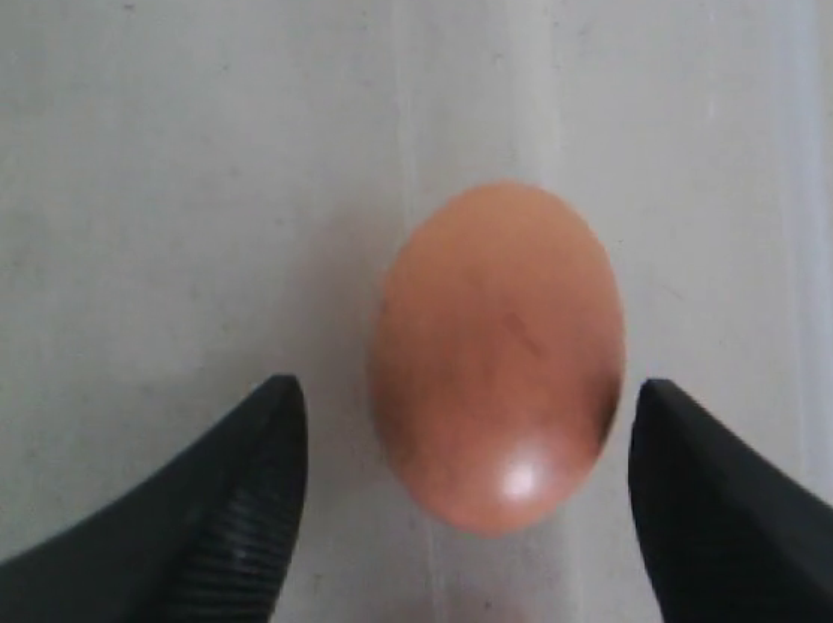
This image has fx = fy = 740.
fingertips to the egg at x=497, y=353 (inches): right 0.1; up 0.7; back 0.2
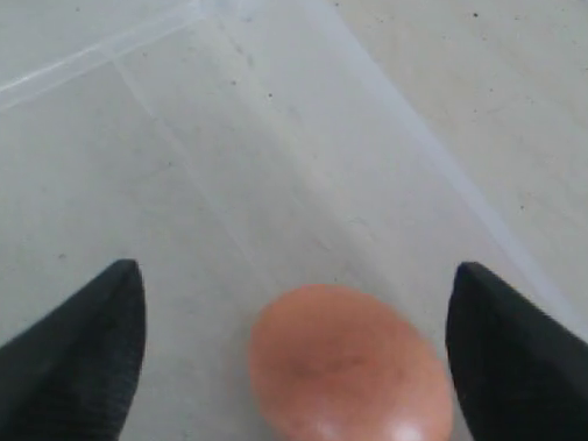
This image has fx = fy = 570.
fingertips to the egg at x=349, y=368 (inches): right 0.4; down 0.9; forward 0.2
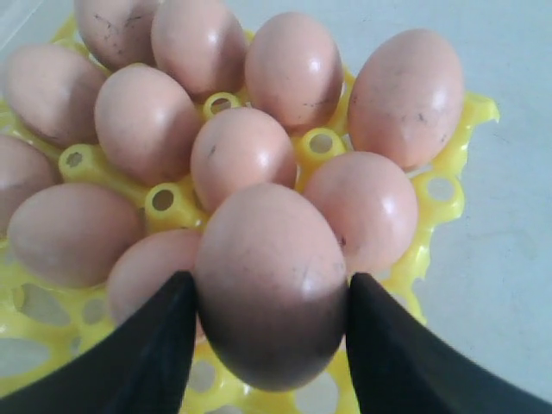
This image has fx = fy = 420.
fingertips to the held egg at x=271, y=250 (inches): left 0.0; up 0.9; back 0.5
